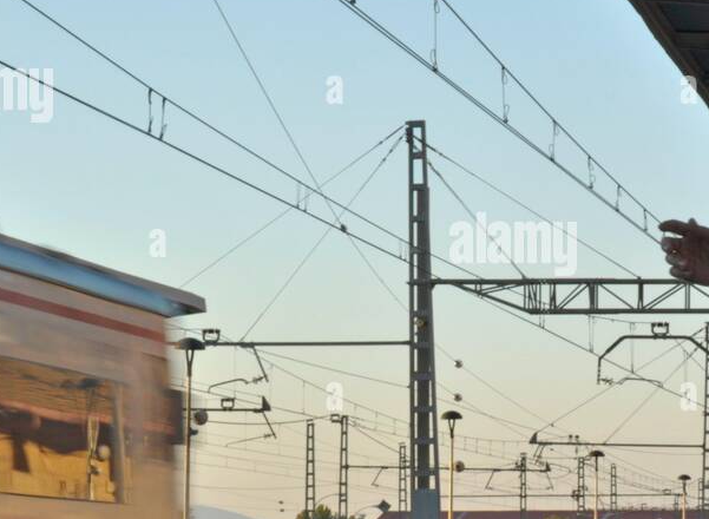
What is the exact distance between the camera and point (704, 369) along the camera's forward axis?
61.1 meters

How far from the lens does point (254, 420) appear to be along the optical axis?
206 ft

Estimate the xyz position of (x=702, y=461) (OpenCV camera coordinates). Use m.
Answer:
(10.30, 6.00, 61.95)

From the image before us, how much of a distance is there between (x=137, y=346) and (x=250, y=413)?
4423 centimetres

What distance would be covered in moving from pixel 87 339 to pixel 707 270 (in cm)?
1179

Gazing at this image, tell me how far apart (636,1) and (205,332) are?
2359 cm

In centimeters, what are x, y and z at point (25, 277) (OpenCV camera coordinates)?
(-211, 12, 1378)

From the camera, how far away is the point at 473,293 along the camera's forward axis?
125 ft

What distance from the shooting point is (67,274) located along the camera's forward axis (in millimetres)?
14420

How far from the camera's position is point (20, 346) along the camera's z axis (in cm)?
1365

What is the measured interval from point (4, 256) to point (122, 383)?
6.37 feet

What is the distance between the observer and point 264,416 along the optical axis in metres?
59.8

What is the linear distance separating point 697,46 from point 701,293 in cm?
2150

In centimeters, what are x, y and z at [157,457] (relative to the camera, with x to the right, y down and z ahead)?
(-144, 145, 1566)

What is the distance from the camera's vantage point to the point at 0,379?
13.3m

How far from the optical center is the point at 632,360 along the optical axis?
173 feet

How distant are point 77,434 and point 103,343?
781mm

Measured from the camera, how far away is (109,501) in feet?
48.4
